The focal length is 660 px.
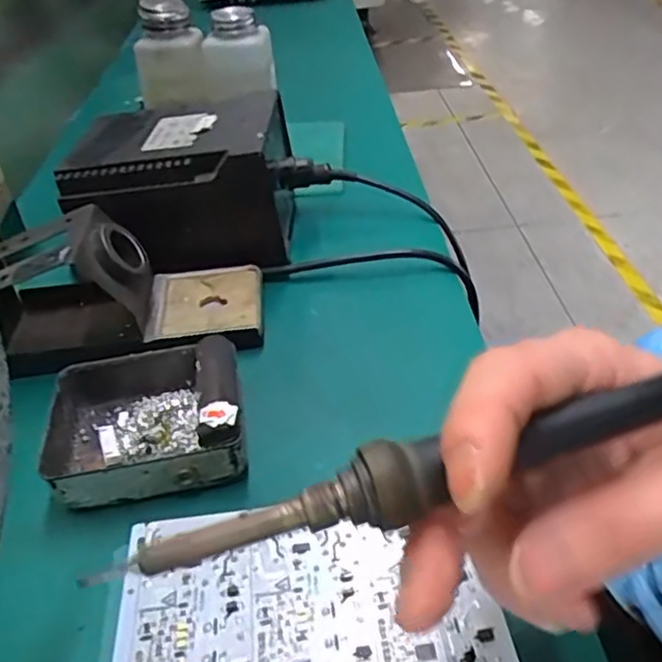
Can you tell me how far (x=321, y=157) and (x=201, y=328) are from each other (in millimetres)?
291

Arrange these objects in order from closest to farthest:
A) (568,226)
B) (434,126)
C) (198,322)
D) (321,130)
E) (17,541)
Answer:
(17,541) < (198,322) < (321,130) < (568,226) < (434,126)

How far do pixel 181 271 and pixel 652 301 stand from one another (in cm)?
139.2

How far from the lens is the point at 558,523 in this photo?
17.7cm

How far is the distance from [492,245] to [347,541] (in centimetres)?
161.9

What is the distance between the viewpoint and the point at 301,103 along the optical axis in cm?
136.9

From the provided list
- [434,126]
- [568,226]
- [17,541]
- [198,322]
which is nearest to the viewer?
[17,541]

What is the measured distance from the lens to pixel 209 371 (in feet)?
1.090

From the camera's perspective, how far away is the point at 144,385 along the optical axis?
365 millimetres

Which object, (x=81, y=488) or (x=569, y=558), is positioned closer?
(x=569, y=558)

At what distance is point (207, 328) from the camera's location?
38.9cm

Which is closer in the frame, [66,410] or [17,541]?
[17,541]

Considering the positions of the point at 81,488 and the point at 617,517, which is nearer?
the point at 617,517

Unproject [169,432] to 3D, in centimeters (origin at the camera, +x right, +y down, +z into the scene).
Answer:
(-8.0, 5.0, 32.7)

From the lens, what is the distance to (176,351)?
0.355 meters

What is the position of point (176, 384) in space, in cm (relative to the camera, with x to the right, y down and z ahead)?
(-8.6, 3.0, 36.7)

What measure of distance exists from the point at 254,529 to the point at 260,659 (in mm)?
84

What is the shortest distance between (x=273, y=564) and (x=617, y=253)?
5.472 feet

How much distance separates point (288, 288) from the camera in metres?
0.437

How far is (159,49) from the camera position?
1.709 ft

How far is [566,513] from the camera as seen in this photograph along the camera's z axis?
178mm

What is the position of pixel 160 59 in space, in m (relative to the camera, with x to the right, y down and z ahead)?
(-0.137, -0.218, 0.526)

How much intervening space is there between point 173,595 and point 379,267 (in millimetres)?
259
